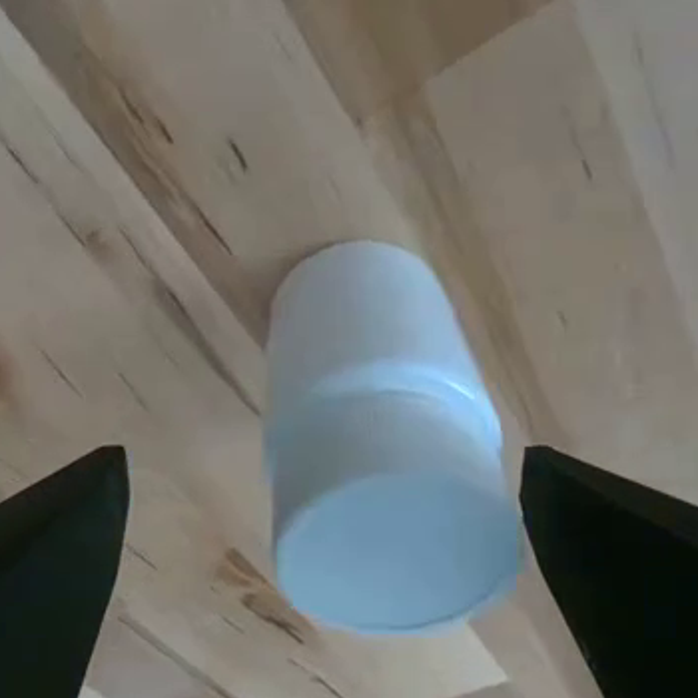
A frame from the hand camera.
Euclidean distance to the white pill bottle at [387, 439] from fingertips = 2.3 cm
